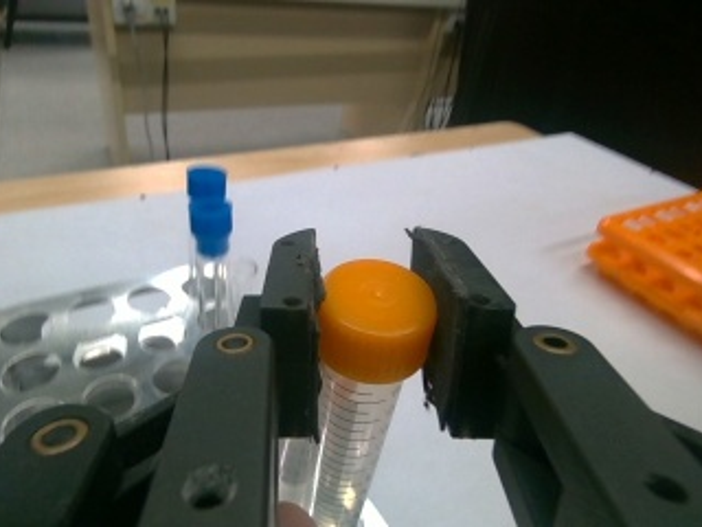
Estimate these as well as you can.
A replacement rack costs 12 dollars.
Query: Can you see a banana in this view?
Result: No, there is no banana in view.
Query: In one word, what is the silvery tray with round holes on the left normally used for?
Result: Holding
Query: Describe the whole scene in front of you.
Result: My dark gripper jaws are around the orange cap of a clear tube with markings on its side. Behind it is a white-covered table with a silvery rack and blue-capped tubes on the left, and an orange rack on the right. A wooden panel and some cables are blurred in the background.
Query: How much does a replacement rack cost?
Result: 12 dollars
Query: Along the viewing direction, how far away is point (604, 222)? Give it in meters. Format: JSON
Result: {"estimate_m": 0.384}
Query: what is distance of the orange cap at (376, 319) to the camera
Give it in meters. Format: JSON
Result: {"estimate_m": 0.090}
